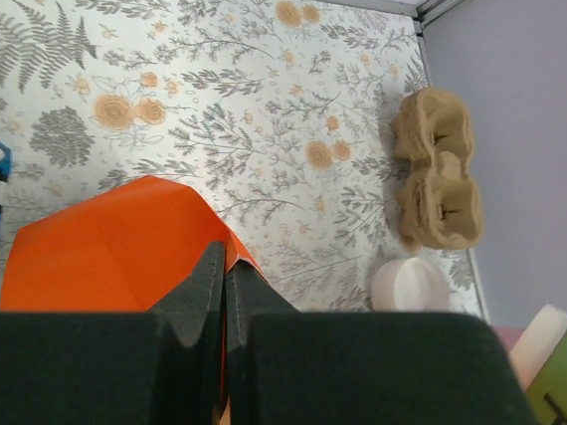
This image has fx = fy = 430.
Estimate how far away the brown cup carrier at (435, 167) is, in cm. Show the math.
True size ≈ 21.5 cm
Endpoints: (428, 87), (443, 249)
Size in pixels = √((443 - 428)² + (249 - 87)²) = 163 px
Depth = focal length · true size / size in pixels = 430 · 21.5 / 163 = 56.7 cm
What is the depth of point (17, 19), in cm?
42.8
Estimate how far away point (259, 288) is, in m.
0.098
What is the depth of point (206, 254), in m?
0.126
